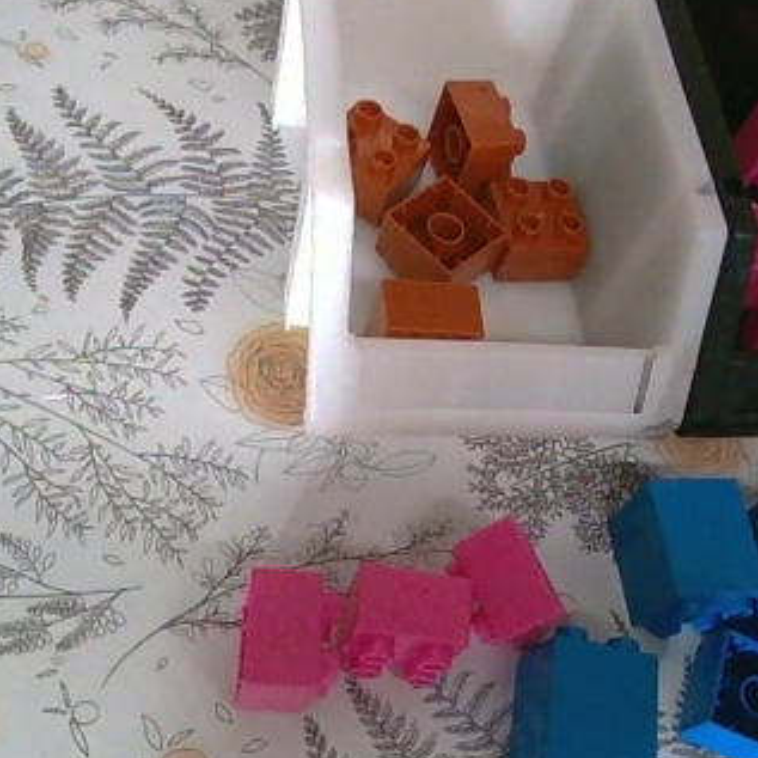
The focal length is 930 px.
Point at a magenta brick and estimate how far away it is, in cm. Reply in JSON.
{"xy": [517, 598], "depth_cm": 25.9}
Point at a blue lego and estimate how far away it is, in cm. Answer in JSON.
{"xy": [587, 694], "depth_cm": 25.2}
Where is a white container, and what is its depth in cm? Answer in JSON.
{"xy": [543, 13], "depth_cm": 34.5}
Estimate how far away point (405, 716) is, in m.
0.27
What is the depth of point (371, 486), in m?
0.30
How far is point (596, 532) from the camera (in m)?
0.31
